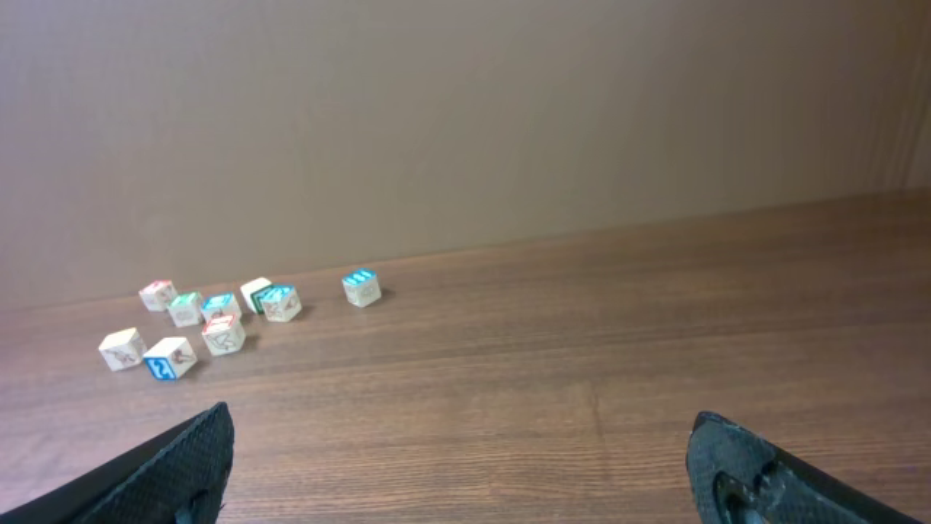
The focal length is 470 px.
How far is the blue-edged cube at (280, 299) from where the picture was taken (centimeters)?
52.8 centimeters.
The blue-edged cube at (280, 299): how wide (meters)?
0.040 meters.
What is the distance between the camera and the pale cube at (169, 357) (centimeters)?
45.8 centimeters.
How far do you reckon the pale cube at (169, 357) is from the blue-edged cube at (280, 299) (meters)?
0.120 meters.
